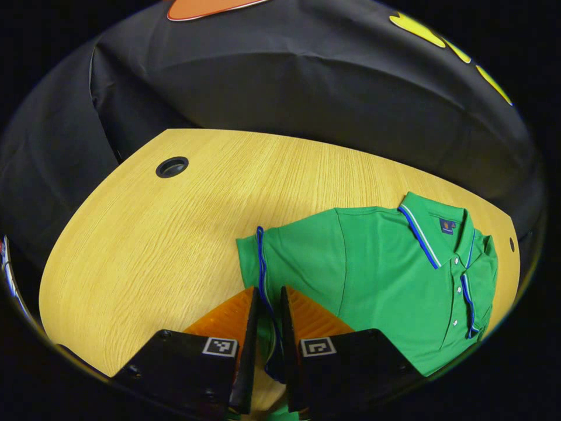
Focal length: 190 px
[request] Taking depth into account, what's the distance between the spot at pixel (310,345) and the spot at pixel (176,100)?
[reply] Best guess: 44.2 centimetres.
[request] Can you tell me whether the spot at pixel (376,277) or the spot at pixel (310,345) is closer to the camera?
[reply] The spot at pixel (310,345) is closest.
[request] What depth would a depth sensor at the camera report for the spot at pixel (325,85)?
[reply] Roughly 21.9 centimetres.
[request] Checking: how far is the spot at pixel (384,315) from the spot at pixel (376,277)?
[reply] Looks like 4.2 centimetres.
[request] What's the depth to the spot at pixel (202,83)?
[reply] About 23.9 centimetres.
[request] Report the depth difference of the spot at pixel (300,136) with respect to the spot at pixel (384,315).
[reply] 19.9 centimetres more distance.
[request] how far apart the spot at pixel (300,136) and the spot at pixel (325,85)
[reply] Around 12.1 centimetres.
